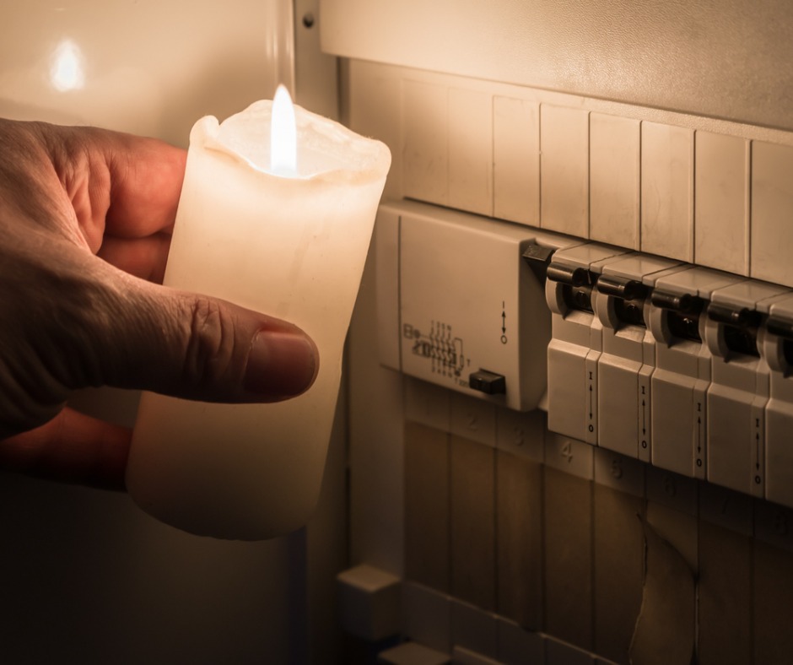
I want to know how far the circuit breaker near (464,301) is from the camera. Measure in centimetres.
Looks like 57.3 cm.

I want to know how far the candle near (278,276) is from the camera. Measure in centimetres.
Looks like 49.2 cm.

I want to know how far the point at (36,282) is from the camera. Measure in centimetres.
Looks like 48.9 cm.

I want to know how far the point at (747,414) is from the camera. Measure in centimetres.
Looks like 49.8 cm.

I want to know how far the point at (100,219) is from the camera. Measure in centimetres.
Looks like 57.8 cm.

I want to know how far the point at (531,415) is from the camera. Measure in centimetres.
Looks like 58.2 cm.

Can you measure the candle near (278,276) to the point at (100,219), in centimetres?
Just about 10.7 cm.

